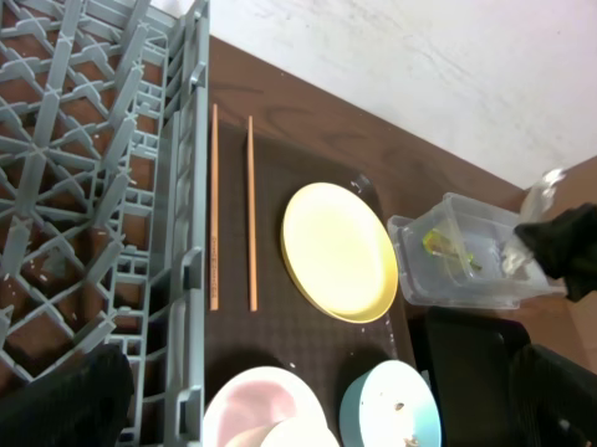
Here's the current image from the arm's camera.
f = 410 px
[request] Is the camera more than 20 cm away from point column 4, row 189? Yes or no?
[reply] Yes
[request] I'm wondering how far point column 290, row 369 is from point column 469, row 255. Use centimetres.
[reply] I'd say 43.1 cm.
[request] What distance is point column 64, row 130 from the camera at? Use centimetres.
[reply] Around 36.5 cm.
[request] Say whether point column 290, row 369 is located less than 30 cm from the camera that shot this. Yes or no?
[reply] No
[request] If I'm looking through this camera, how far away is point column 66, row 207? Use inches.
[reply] That's 13.4 in.
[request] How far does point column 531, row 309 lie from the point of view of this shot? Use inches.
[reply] The depth is 30.5 in.
